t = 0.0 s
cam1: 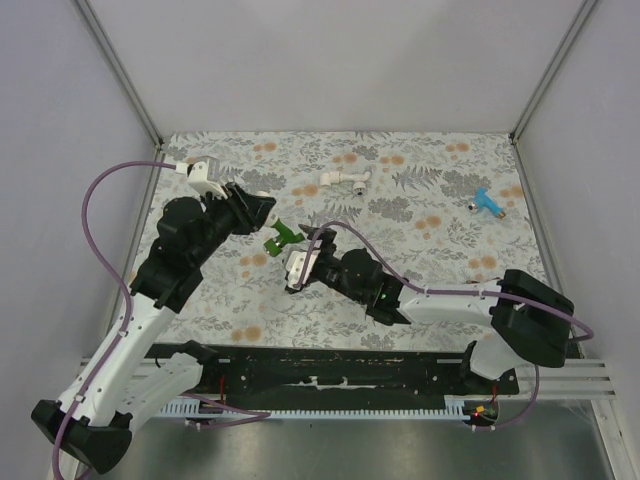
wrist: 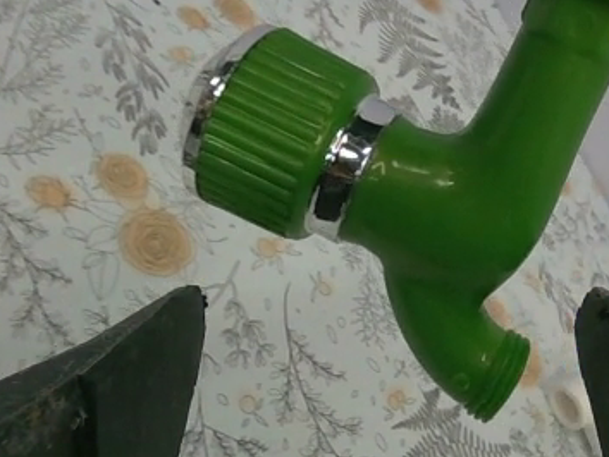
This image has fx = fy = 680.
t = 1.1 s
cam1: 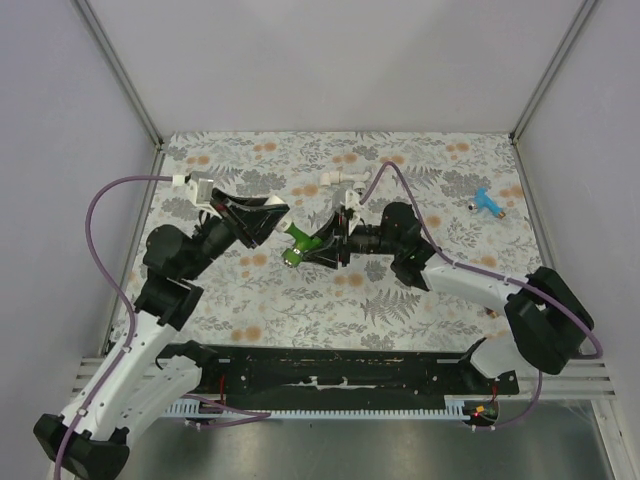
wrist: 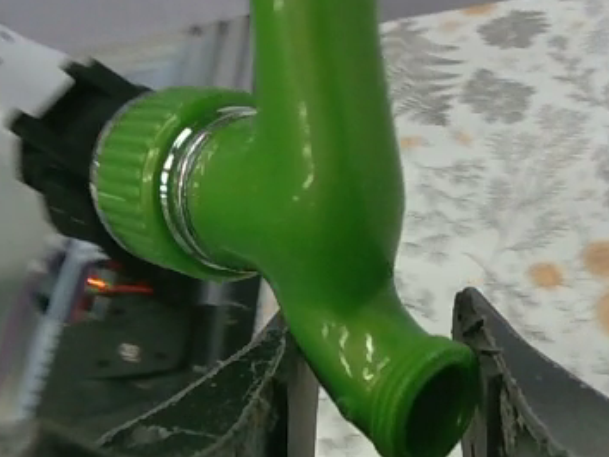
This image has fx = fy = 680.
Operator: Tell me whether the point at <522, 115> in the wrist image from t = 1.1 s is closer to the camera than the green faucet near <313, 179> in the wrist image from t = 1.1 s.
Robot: no
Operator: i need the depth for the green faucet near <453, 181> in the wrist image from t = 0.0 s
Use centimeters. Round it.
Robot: 12 centimeters
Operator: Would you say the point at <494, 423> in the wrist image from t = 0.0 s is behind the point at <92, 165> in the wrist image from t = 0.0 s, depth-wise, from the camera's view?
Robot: yes
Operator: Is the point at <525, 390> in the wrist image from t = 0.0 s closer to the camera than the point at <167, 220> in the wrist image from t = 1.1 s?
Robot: no
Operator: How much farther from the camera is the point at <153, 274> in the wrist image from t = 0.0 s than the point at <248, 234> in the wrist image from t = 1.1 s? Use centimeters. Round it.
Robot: 24 centimeters
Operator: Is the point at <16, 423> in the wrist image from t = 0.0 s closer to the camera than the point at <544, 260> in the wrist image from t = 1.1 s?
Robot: yes
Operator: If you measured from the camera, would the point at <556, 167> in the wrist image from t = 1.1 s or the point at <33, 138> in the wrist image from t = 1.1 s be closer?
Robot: the point at <33, 138> in the wrist image from t = 1.1 s
